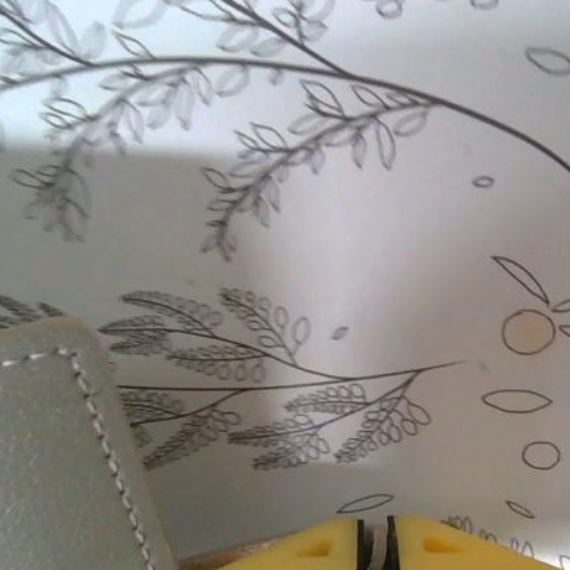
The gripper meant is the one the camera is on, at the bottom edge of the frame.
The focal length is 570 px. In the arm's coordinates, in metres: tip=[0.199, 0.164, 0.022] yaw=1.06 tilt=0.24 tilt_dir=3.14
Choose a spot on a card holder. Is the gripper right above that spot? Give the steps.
Card holder: pixel (0, 474)
Going straight down, the gripper lands at: (385, 501)
Gap right in the picture ~ -0.042 m
Gap up in the picture ~ 0.024 m
Picture right, in the arm's axes = (cos(yaw), sin(yaw)) = (cos(1.06), sin(1.06)) = (0.489, 0.872)
Picture up, in the arm's axes = (-sin(yaw), cos(yaw)) = (-0.872, 0.489)
Move = gap right * picture right + gap up * picture up = -0.042 * (0.489, 0.872) + 0.024 * (-0.872, 0.489) = (-0.041, -0.025) m
Target = tip + move = (0.199, 0.164) + (-0.041, -0.025) = (0.158, 0.139) m
Distance to move = sqrt((-0.041)**2 + (-0.025)**2) = 0.048 m
Lined up (within 0.02 m)? 0.048 >= 0.02, so no
